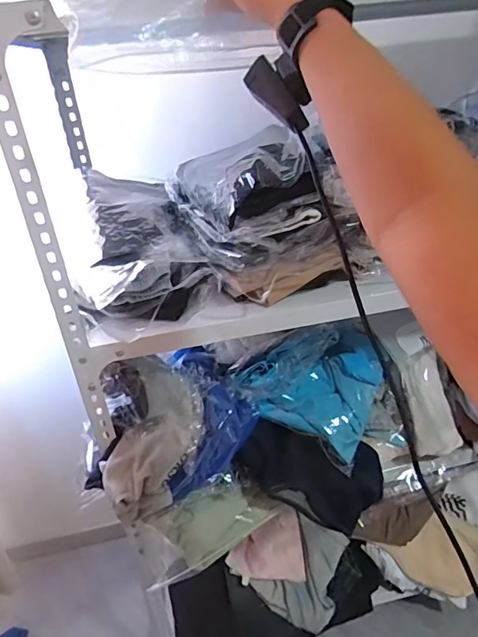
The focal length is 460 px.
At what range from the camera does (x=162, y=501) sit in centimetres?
75.9

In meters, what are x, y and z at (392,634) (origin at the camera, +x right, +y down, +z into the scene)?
(0.389, 0.802, 1.174)

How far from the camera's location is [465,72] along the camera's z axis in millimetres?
1052

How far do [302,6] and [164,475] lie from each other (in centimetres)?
64.3

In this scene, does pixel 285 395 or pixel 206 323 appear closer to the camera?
pixel 206 323

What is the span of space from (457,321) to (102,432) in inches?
24.83

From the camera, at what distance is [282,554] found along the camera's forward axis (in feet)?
3.861

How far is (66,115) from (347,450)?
0.802 m

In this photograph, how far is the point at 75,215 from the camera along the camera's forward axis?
0.783 metres

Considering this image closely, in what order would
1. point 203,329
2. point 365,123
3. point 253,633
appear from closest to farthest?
point 365,123 < point 203,329 < point 253,633

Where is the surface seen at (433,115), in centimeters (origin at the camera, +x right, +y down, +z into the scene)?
(12.1, -12.6, 28.0)

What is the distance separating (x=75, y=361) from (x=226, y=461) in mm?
302

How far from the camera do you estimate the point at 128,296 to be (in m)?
0.734

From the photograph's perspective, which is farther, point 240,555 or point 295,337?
point 240,555

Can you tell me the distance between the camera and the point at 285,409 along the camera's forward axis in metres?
0.861

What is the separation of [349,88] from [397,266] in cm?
13.9

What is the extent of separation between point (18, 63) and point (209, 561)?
0.903 m

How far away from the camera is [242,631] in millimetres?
1119

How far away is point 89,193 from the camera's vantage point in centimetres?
81.0

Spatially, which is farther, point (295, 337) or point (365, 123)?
point (295, 337)

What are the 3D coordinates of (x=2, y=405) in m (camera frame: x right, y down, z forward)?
(-0.639, 0.236, 1.302)

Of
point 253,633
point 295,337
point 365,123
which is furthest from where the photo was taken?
point 253,633

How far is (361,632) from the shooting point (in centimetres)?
119.1
